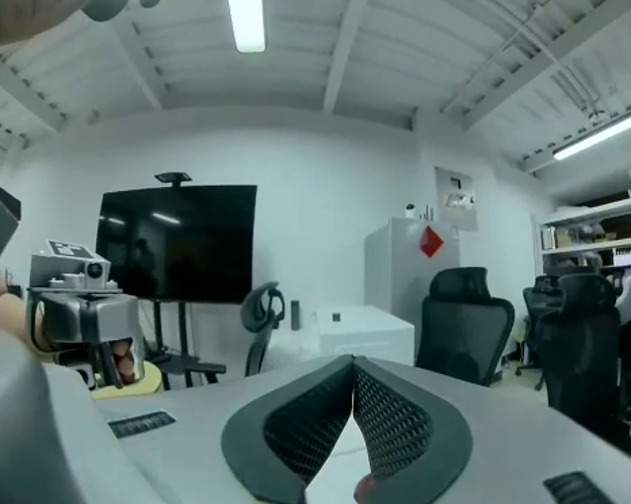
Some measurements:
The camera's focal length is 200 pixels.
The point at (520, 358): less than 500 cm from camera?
Yes.
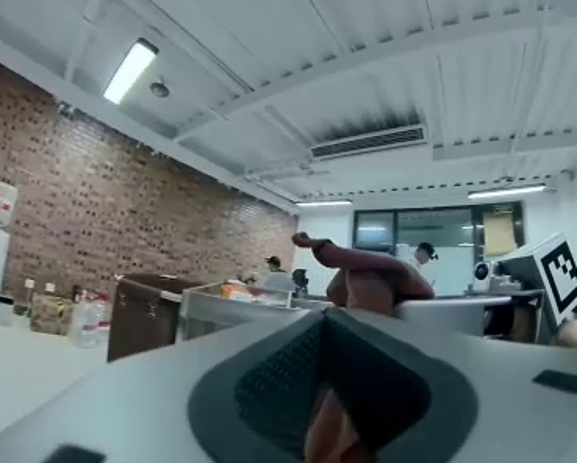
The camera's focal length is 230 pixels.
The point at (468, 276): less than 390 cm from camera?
No.
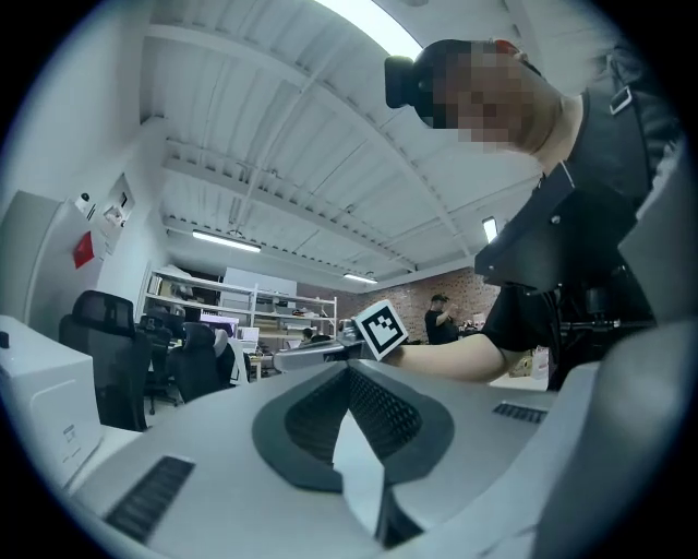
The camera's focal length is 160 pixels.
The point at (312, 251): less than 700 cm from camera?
Yes.
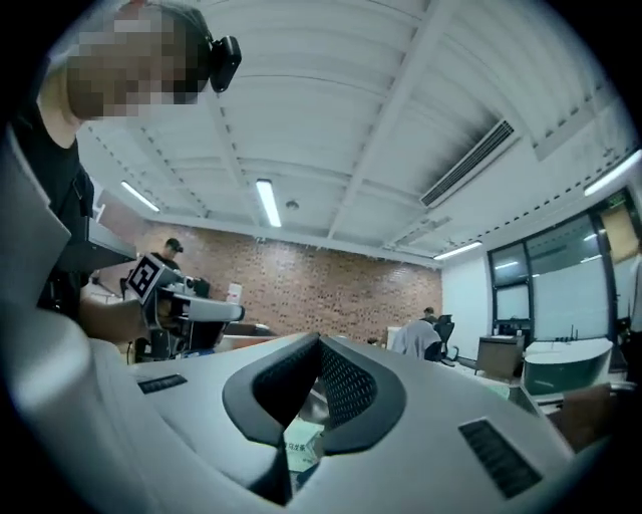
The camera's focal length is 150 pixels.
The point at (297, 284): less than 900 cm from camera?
Yes.
